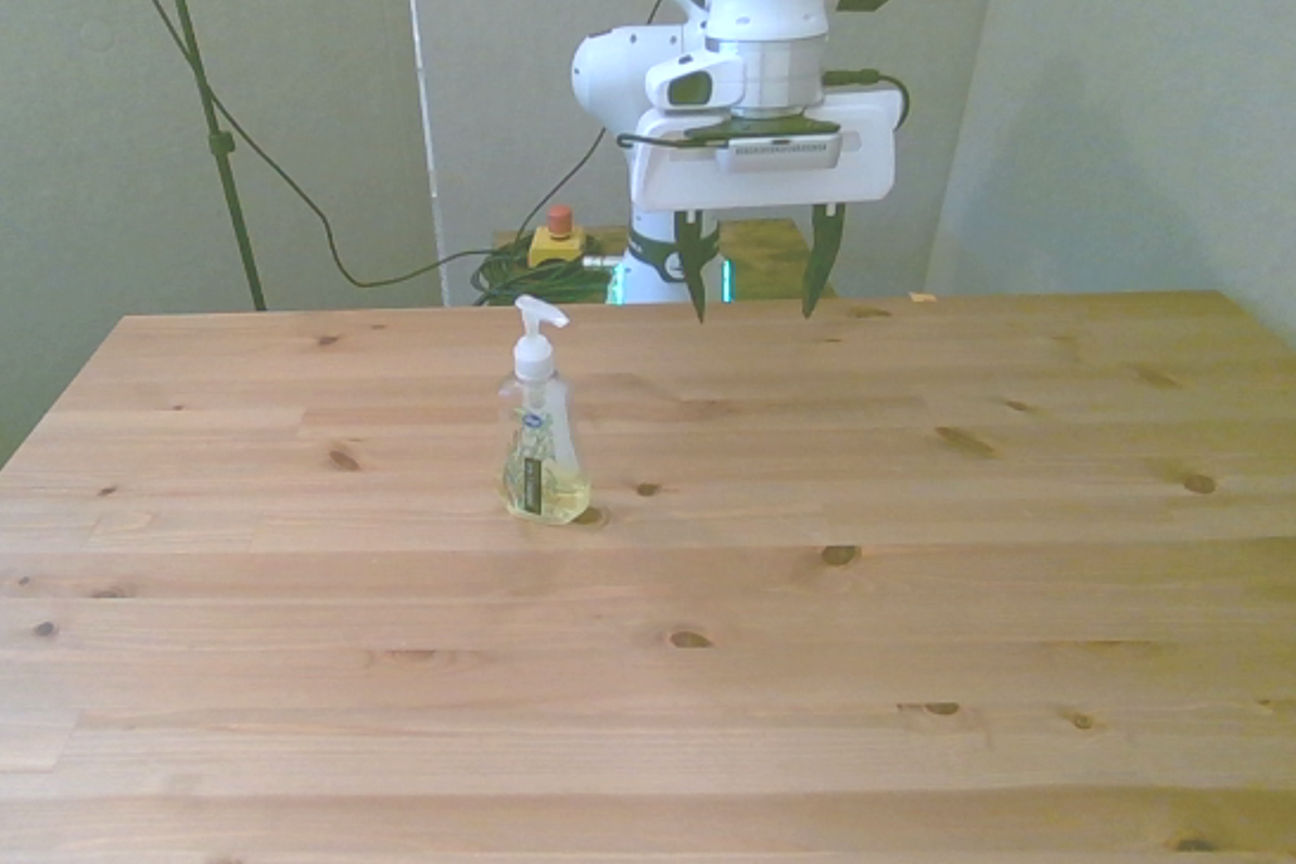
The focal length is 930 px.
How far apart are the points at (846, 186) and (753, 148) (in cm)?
7.6
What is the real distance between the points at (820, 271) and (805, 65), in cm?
16.6
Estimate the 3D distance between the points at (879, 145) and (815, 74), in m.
0.078
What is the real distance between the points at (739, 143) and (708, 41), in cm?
7.7
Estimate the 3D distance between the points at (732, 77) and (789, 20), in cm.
5.0
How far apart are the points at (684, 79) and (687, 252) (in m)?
0.137
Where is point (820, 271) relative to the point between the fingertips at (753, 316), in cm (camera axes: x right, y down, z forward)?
4.5, -3.4, -3.1
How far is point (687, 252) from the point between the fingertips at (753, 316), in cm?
8.4
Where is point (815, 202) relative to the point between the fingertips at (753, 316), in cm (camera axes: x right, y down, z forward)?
3.5, -8.4, -5.2
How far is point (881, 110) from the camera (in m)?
0.668
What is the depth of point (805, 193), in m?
0.696
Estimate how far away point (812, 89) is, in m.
0.649
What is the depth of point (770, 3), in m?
0.618
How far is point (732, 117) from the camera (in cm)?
67.4
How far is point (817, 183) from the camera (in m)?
0.693
